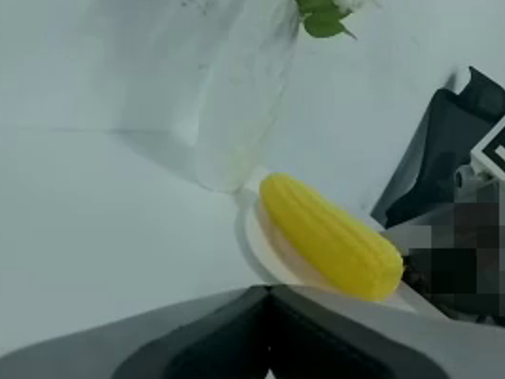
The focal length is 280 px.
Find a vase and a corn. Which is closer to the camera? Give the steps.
Vase: at (248, 76), depth ≈ 25.1 cm
Corn: at (348, 252), depth ≈ 20.6 cm
Depths: 20.6 < 25.1
Closer to the camera: corn
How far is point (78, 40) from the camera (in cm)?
25.6
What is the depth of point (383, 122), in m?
0.818
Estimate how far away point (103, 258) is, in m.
0.171
